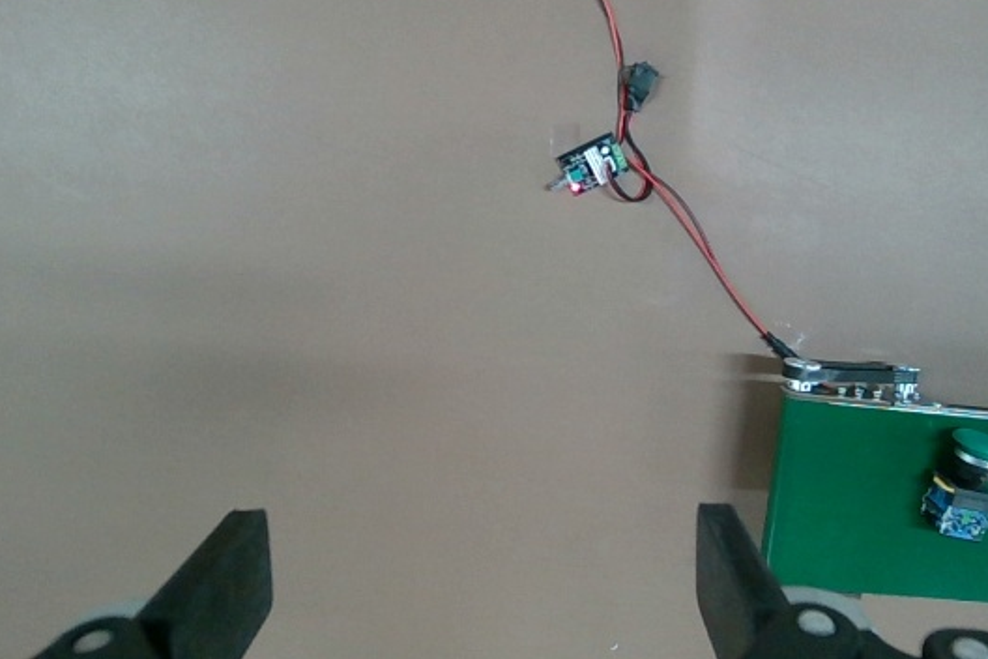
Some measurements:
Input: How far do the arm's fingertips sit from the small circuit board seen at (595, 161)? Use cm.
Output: approx. 44.7 cm
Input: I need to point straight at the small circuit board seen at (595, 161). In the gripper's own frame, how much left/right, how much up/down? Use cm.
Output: right: 6.0 cm, up: 9.6 cm
